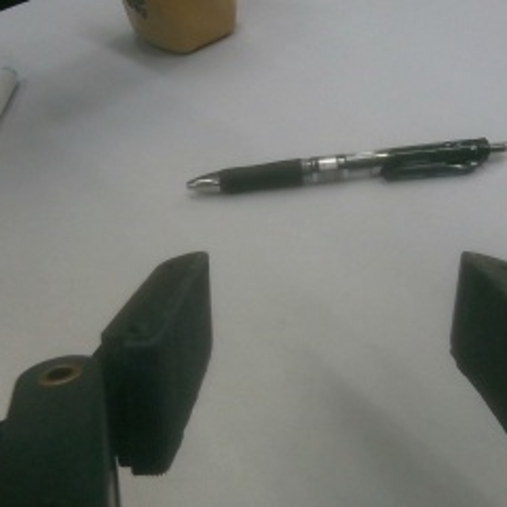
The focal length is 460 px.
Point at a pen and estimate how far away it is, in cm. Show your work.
Position in the image: (438, 159)
Edge pixels: (188, 184), (506, 152)
Size in pixels = √((506 - 188)² + (184 - 152)²) = 320 px
True size ≈ 15.2 cm
Distance from the camera = focal length · true size / size in pixels = 460 · 15.2 / 320 = 21.9 cm
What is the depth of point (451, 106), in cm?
24.8
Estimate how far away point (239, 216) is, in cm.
20.8
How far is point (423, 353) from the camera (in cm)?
15.5
